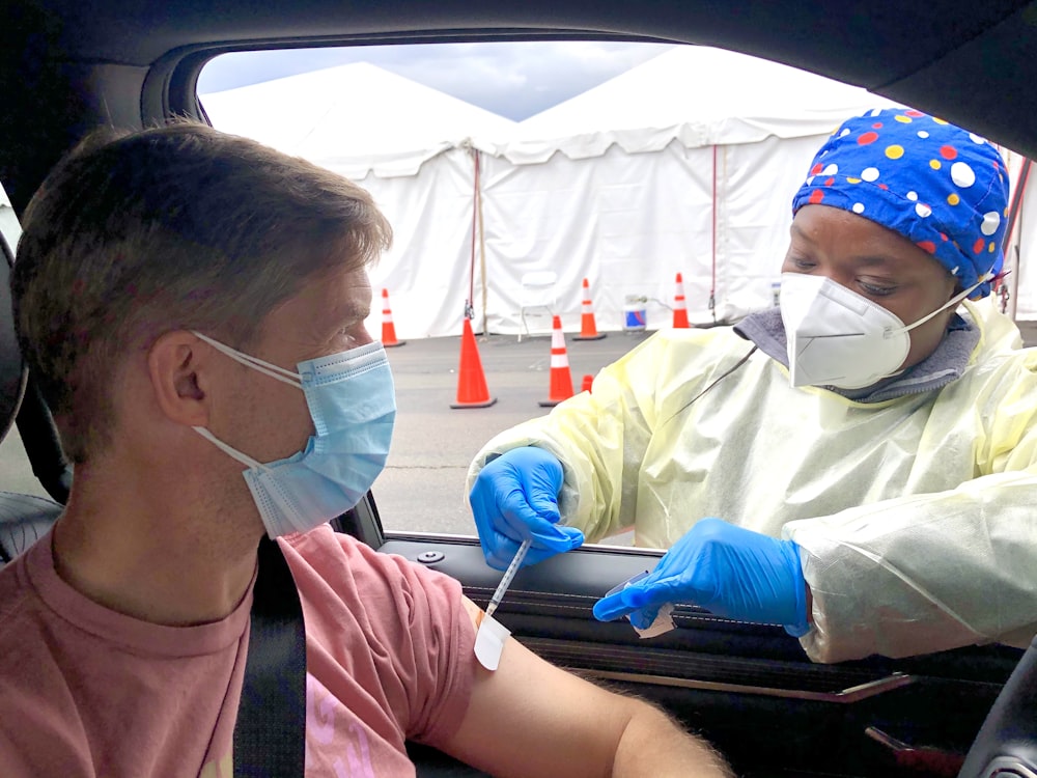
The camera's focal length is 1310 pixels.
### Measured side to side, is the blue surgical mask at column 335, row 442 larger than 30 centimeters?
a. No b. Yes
a.

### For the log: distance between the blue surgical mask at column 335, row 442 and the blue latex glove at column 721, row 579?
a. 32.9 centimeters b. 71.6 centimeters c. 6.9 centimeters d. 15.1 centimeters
a.

